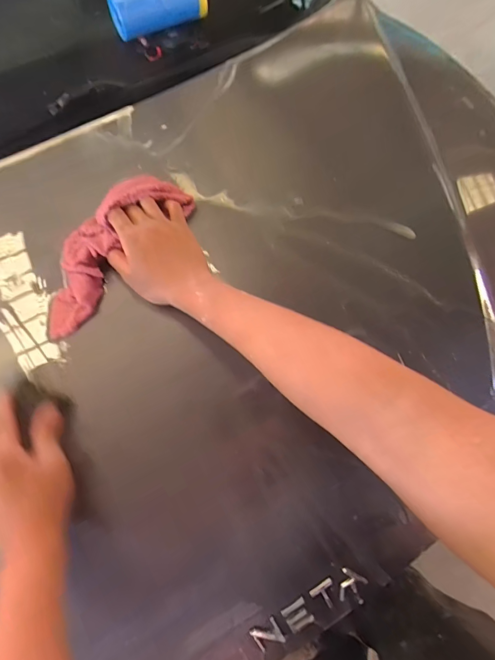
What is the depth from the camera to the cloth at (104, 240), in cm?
46.9
